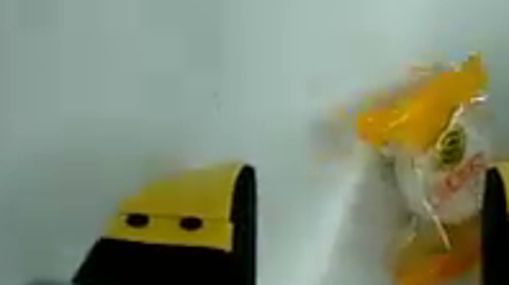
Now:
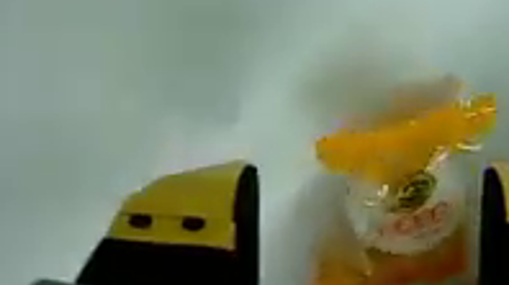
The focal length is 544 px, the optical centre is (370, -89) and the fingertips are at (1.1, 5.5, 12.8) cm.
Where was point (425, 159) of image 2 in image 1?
[448, 115]
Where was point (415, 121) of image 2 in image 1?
[430, 86]
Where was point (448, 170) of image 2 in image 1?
[470, 122]
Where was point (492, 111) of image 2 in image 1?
[483, 66]
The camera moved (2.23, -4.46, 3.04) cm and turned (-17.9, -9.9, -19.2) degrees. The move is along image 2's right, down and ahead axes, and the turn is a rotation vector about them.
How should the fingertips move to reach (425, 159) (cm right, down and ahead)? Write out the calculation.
Same point in image 1: (448, 115)
Lens distortion: noticeable, but triangulation still works here
Without the rotation = (448, 115) rotated by (17.9, 9.9, 19.2) degrees = (495, -29)
Parallax in y = -29 - 159 = -188 px
Pixels from centre = -29 - (-89) = 60 px
Depth = (focal length * move down - pixels from centre * move ahead) / parallax = (544 * (-4.46) - 60 * 3.04) / (-188) = (-2426.24 - 182.4) / (-188) = -2608.64 / (-188) = 13.9 cm
Right of the camera ~ 1.5 cm
Down from the camera ~ 6.9 cm
From the fingertips = (right, down, depth) - fingertips = (1.5, 6.9, 13.9) - (1.1, 5.5, 12.8) = (0.4, 1.4, 1.1) cm
If I closed now, would that point be between the fingertips? maybe
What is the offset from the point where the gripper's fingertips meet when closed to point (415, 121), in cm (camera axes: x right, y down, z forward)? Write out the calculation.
Same point in image 1: (430, 86)
Lens distortion: noticeable, but triangulation still works here
Without the rotation = (430, 86) rotated by (17.9, 9.9, 19.2) degrees = (489, -60)
Parallax in y = -60 - 121 = -181 px
Pixels from centre = -60 - (-89) = 29 px
Depth = (focal length * move down - pixels from centre * move ahead) / parallax = (544 * (-4.46) - 29 * 3.04) / (-181) = (-2426.24 - 88.16) / (-181) = -2514.4 / (-181) = 13.9 cm
Right of the camera ~ 1.2 cm
Down from the camera ~ 5.7 cm
From the fingertips = (right, down, depth) - fingertips = (1.2, 5.7, 13.9) - (1.1, 5.5, 12.8) = (0.1, 0.2, 1.1) cm
If I closed now, would that point be between the fingertips? maybe
